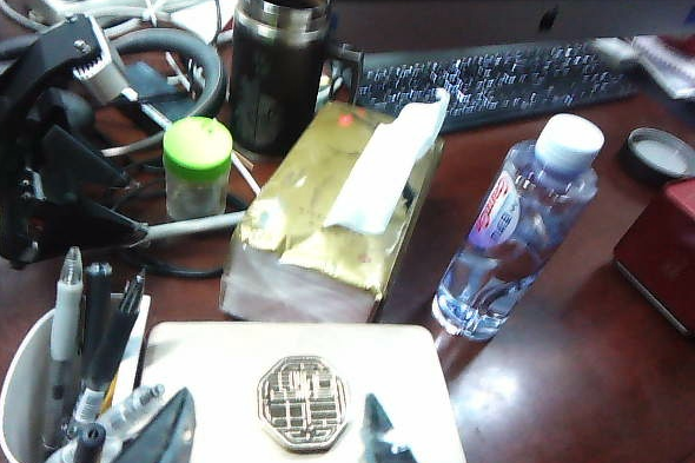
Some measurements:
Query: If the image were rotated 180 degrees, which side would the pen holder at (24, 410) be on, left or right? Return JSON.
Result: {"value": "right"}
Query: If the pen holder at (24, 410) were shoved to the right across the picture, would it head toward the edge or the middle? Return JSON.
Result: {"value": "the middle"}
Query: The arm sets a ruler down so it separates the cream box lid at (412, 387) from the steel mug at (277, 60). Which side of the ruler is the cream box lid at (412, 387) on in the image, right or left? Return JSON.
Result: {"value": "right"}
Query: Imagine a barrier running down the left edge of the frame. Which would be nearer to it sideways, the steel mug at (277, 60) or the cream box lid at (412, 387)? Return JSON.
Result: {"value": "the steel mug"}
